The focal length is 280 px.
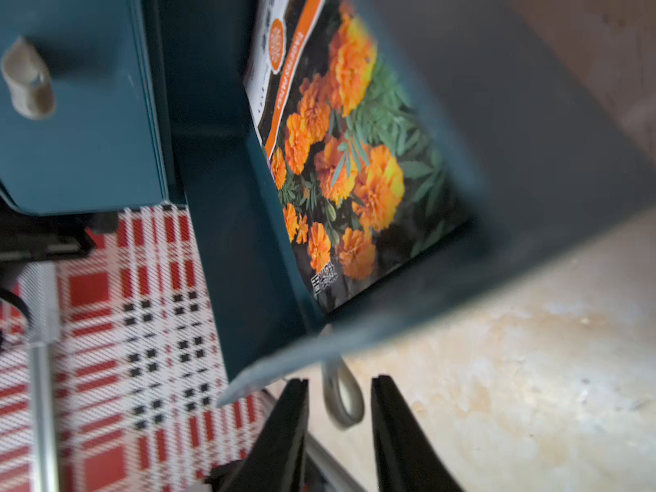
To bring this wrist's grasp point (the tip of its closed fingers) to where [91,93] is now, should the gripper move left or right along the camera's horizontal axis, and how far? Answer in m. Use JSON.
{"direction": "left", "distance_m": 0.109}

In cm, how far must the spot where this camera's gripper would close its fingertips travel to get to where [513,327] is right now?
10.7

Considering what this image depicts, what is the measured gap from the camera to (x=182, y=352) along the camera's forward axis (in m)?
0.71

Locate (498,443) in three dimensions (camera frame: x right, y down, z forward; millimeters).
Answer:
(100, 107, 159)

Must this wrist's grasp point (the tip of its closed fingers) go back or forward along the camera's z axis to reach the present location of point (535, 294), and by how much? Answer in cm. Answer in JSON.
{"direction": "forward", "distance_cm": 3.7}

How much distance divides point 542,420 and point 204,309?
759 millimetres

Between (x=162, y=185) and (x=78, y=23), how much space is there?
8.6 centimetres

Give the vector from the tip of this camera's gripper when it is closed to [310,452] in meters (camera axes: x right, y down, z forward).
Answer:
(-0.029, 0.242, 0.325)

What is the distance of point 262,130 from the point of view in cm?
18.2

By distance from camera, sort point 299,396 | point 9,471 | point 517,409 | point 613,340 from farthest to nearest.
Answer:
point 9,471 > point 517,409 > point 613,340 > point 299,396

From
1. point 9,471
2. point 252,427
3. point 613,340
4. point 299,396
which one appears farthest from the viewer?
point 252,427

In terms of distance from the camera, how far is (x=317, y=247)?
14.3 cm

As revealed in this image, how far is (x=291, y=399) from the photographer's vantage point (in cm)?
8.0

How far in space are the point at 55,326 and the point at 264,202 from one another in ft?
2.22

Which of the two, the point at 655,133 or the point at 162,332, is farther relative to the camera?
the point at 162,332

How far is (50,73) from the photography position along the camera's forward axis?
114 millimetres

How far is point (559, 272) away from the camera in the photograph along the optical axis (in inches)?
4.81

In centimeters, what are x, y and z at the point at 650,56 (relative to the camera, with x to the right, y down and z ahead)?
(11.2, -6.1, 9.1)

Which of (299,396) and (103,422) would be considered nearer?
(299,396)

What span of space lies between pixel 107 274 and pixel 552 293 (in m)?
0.83

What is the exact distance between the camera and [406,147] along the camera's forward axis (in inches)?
3.33

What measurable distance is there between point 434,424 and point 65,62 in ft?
0.92

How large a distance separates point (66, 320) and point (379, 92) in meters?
0.82

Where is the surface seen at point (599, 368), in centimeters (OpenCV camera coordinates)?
(11.6, 4.9, 11.4)

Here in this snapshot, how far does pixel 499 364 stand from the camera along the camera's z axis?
0.502ft

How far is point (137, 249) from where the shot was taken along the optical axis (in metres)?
0.71

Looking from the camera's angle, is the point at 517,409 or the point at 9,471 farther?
the point at 9,471
